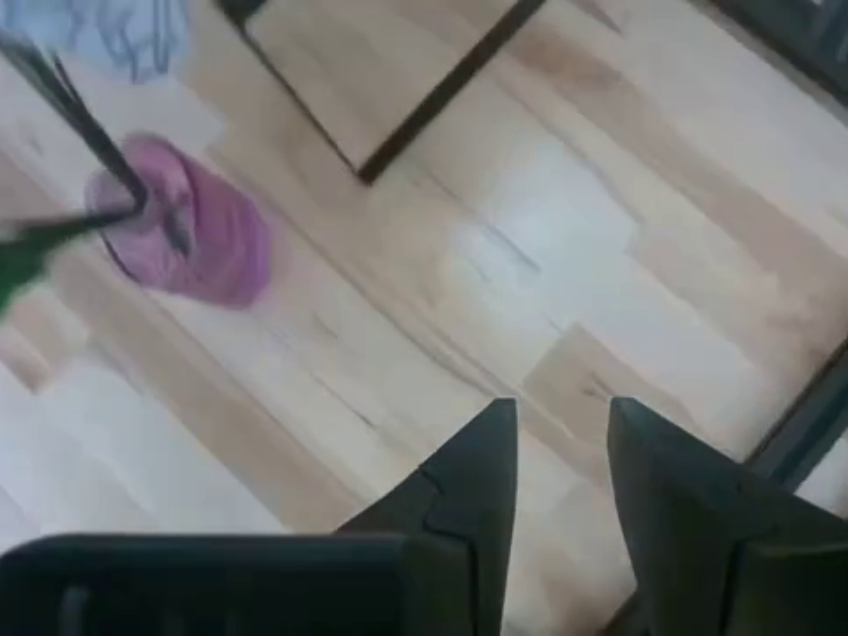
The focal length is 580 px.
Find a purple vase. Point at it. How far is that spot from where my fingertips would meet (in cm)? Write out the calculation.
Where the fingertips would meet: pixel (564, 419), depth ≈ 10.9 cm
Purple vase: pixel (189, 239), depth ≈ 24.4 cm
Forward = object depth - fingertip depth = 24.4 - 10.9 = 13.5 cm
Right of the fingertips ≈ -14.7 cm
Down from the fingertips ≈ -5.4 cm
Total distance = sqrt(forward^2 + right^2 + down^2) = sqrt(13.5^2 + (-14.7)^2 + (-5.4)^2) = 20.7 cm
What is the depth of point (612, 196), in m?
0.301
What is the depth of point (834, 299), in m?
0.290
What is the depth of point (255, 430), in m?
0.293
